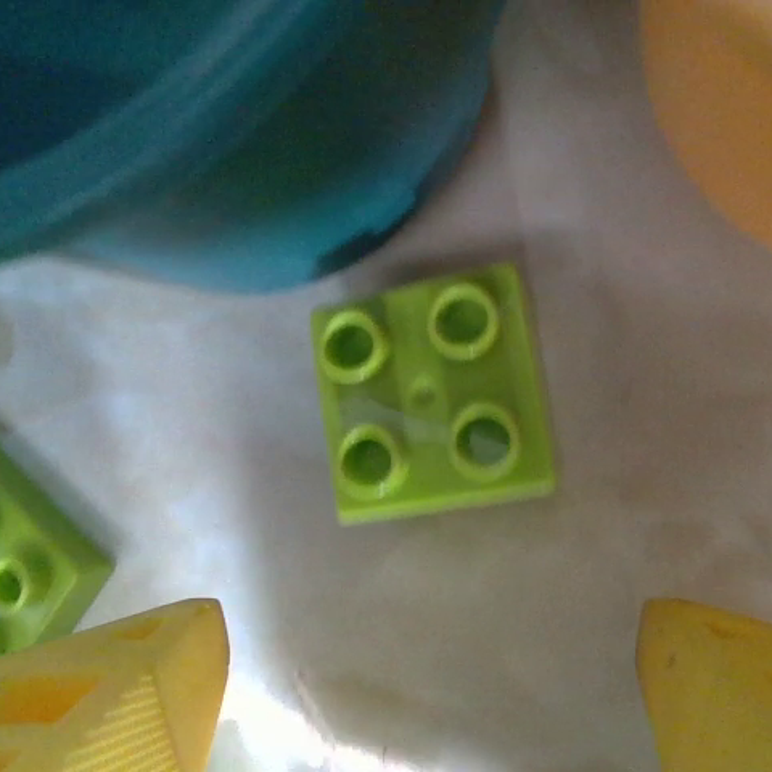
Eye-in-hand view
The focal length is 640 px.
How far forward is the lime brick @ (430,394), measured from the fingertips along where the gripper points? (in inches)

0.4 in

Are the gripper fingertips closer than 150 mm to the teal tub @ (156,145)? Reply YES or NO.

YES

